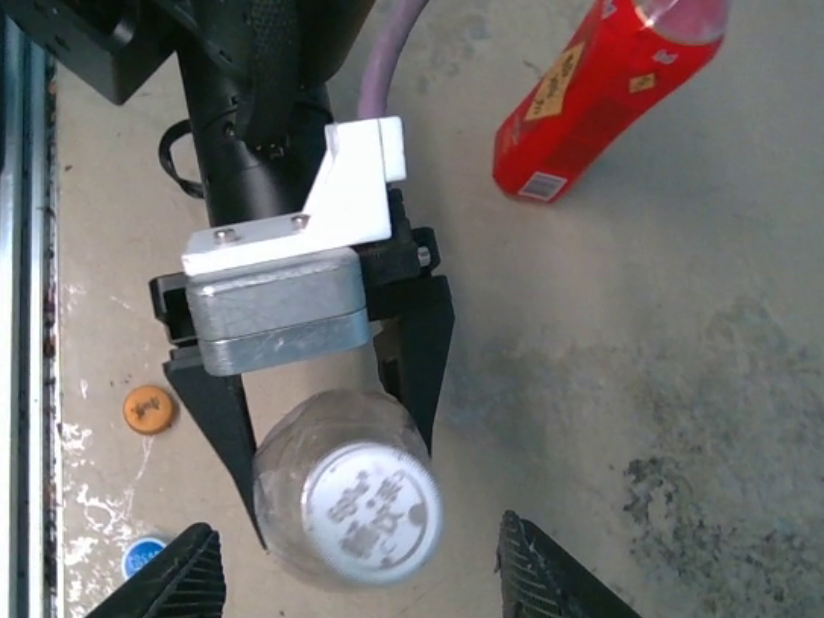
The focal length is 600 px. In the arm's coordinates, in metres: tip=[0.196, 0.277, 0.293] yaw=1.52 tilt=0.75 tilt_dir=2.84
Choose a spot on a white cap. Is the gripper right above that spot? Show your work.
White cap: pixel (369, 513)
Spot straight below the gripper: (327, 536)
Gap right in the picture: about 0.009 m
Gap up in the picture: about 0.004 m
Picture right, in the arm's axes = (cos(yaw), sin(yaw)) = (cos(1.52), sin(1.52)) = (0.051, 0.999)
Picture up, in the arm's axes = (-sin(yaw), cos(yaw)) = (-0.999, 0.051)
Move = gap right * picture right + gap up * picture up = 0.009 * (0.051, 0.999) + 0.004 * (-0.999, 0.051) = (-0.004, 0.009) m
Goal = tip + move = (0.196, 0.277) + (-0.004, 0.009) = (0.192, 0.286) m
Length of the move = sqrt((-0.004)^2 + 0.009^2) = 0.010 m
Lined up (within 0.02 m)? 0.010 < 0.02, so yes
